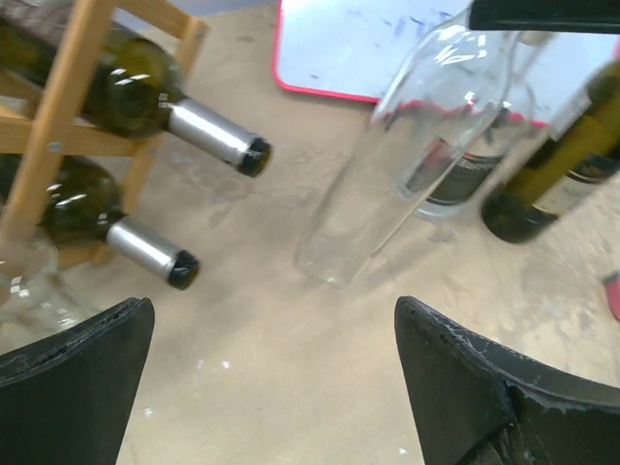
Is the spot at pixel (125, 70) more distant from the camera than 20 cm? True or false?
true
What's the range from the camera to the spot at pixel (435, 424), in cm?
Approximately 11.0 cm.
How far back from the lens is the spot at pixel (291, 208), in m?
I'd say 0.453 m.
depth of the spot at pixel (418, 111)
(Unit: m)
Roughly 0.234 m.
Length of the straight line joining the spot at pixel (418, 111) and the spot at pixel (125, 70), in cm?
Close to 19.5 cm.
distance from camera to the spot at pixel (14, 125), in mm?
The spot at pixel (14, 125) sits about 230 mm away.
